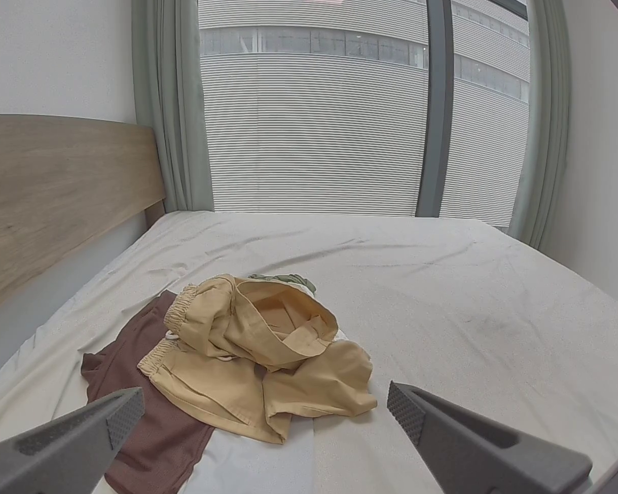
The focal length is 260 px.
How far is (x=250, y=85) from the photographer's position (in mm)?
1273

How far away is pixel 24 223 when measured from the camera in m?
0.374

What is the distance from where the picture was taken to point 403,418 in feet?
0.289

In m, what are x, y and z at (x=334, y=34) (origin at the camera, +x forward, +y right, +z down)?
(1.253, 0.190, -1.184)

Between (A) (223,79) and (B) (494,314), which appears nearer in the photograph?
(B) (494,314)

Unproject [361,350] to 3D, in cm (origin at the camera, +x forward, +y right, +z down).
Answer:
(41.7, 9.0, 16.8)

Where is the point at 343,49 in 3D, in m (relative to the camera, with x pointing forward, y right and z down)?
(1.291, 0.232, -1.102)

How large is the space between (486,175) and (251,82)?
1567 mm

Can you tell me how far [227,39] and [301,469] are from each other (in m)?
1.729

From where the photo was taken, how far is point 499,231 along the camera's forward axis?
1.398 m

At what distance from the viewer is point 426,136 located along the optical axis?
153.9 cm

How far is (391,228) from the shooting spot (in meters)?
1.257

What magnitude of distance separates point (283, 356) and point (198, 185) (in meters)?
1.194

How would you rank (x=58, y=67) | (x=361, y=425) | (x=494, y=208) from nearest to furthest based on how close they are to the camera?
(x=361, y=425) → (x=58, y=67) → (x=494, y=208)

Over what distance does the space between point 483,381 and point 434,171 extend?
138.4cm

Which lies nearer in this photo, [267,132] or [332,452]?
[332,452]

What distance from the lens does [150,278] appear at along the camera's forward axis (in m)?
0.642

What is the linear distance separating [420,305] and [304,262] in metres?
0.362

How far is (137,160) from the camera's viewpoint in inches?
37.94

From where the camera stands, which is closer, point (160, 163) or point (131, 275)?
point (131, 275)

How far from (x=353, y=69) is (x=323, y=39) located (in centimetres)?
23.3

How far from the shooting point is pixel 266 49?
1225mm

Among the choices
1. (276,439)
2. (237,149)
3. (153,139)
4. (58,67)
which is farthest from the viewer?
(237,149)
